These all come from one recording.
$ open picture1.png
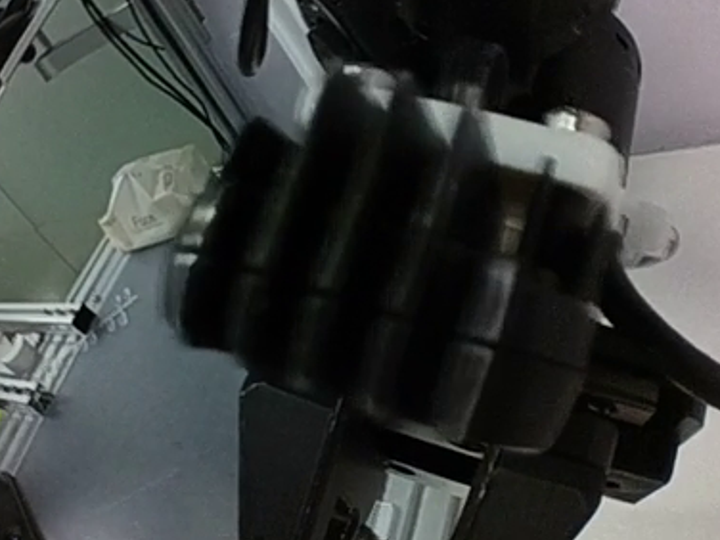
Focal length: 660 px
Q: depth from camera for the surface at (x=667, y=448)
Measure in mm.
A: The distance between the lens and the surface at (x=667, y=448) is 123 mm.
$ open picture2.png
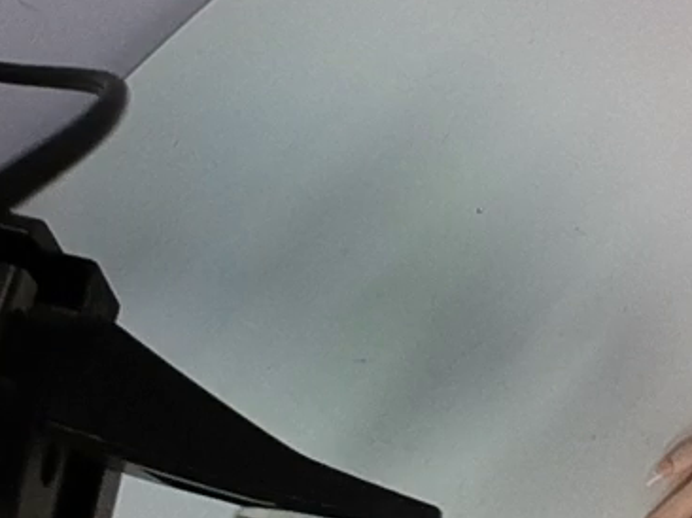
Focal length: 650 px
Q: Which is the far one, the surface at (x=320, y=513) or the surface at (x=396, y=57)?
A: Of the surface at (x=320, y=513) and the surface at (x=396, y=57), the more distant from the viewpoint is the surface at (x=396, y=57).
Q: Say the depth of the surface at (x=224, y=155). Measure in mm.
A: Seen from the camera, the surface at (x=224, y=155) lies at a depth of 482 mm.
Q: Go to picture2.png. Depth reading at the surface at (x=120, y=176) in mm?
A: The surface at (x=120, y=176) lies at roughly 507 mm from the camera.
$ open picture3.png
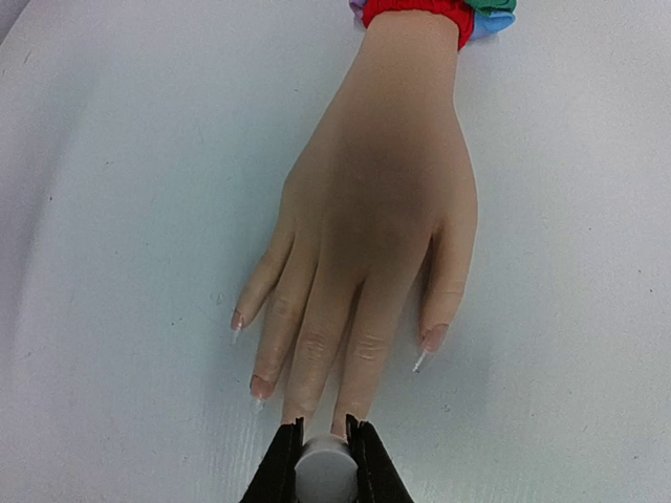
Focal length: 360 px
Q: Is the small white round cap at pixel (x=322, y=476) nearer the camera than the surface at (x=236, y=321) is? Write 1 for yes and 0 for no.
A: 1
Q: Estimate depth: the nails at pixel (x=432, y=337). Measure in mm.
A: Seen from the camera, the nails at pixel (x=432, y=337) lies at a depth of 145 mm.
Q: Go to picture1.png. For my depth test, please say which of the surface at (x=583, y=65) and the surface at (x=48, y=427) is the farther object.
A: Of the two, the surface at (x=583, y=65) and the surface at (x=48, y=427), the farther is the surface at (x=48, y=427).
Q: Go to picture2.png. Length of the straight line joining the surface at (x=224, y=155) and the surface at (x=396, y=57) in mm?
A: In the real scene, the surface at (x=224, y=155) and the surface at (x=396, y=57) are separated by 150 mm, point to point.
